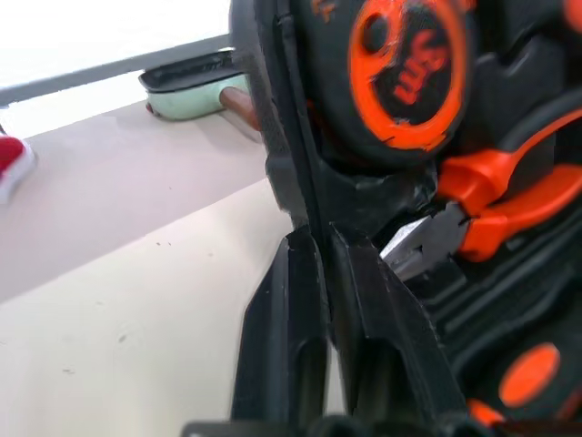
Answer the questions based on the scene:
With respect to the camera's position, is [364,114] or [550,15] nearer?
[364,114]

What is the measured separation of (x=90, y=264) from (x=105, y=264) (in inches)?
0.47

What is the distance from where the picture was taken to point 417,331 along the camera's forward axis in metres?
0.063

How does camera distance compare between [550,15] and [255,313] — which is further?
[550,15]

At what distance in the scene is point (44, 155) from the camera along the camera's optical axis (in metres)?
0.419

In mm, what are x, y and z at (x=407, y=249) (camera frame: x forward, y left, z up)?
(122, -40, -10)

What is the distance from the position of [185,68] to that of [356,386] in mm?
520

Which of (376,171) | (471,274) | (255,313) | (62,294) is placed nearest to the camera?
(255,313)

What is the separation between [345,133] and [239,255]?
13.5 centimetres

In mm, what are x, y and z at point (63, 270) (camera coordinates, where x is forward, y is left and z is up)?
(240, 153, -35)

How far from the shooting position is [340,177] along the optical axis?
0.102 metres

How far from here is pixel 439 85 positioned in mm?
106

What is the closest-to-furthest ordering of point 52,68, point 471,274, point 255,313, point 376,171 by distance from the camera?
point 255,313 → point 376,171 → point 471,274 → point 52,68

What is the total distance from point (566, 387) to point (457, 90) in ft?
0.359

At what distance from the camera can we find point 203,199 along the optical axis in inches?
10.88

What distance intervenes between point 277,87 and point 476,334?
115 mm

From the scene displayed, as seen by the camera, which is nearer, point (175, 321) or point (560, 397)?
point (560, 397)

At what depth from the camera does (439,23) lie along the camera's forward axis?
99 millimetres

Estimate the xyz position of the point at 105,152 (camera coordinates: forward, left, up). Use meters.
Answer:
(0.401, 0.208, 0.075)

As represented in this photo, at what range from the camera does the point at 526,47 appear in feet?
0.390

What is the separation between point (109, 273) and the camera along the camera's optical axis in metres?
0.228

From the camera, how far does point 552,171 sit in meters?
0.150

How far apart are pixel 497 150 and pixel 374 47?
0.223ft
